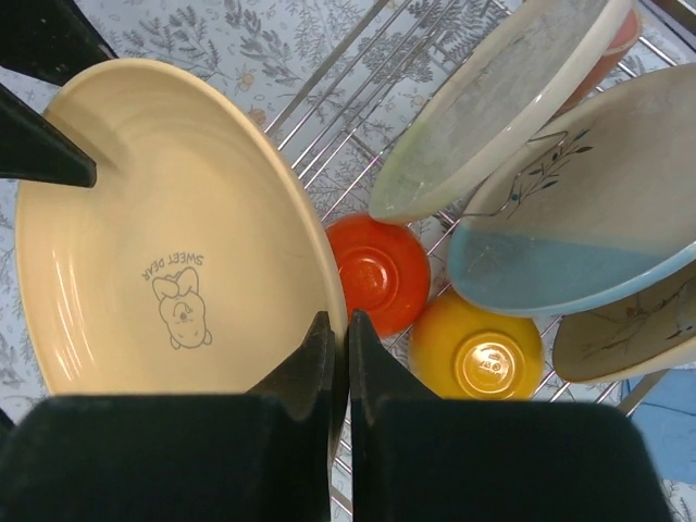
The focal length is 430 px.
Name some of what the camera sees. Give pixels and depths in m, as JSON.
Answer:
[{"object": "yellow plate", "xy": [163, 218], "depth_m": 0.188}, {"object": "cream-and-light-blue plate", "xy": [576, 218], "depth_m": 0.255}, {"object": "red bowl", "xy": [378, 272], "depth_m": 0.316}]

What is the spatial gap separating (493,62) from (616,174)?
0.120 m

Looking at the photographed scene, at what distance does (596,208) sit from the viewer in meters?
0.248

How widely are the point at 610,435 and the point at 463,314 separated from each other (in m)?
0.298

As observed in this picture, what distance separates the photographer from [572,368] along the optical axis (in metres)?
0.275

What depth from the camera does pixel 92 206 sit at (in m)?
0.204

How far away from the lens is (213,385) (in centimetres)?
19.0

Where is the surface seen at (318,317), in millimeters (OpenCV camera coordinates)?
(-9, 16, 134)

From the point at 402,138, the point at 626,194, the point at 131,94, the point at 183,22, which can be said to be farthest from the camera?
the point at 183,22

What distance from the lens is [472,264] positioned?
309mm

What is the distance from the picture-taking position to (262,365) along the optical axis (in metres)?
0.174

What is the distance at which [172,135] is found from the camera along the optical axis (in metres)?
0.169

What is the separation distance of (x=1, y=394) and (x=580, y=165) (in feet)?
1.829

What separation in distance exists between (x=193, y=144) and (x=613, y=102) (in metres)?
0.297

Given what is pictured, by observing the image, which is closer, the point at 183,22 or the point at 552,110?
the point at 552,110

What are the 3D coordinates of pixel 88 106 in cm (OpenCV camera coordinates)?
(-10.5, -6.5, 17.1)

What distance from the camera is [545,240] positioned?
263 mm

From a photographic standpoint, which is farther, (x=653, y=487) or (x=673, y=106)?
(x=673, y=106)
